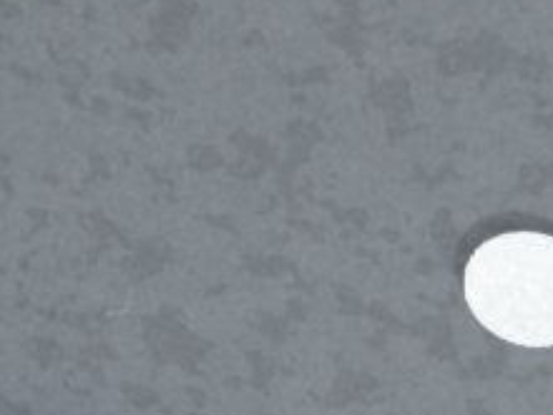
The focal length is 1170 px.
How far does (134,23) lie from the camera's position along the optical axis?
19.9cm

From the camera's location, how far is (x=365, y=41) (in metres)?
0.186

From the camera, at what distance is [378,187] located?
197 millimetres

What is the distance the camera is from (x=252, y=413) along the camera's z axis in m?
0.232

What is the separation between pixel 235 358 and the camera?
0.227 meters

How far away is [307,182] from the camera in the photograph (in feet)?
0.663
